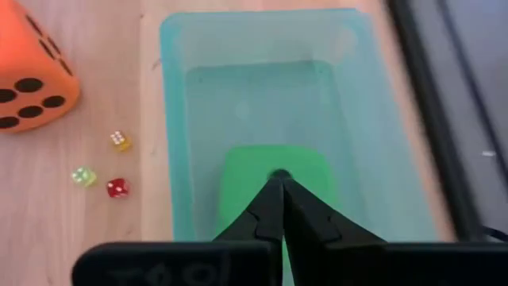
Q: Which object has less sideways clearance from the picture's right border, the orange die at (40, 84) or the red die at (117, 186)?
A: The red die
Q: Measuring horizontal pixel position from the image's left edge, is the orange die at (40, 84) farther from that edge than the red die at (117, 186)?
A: No
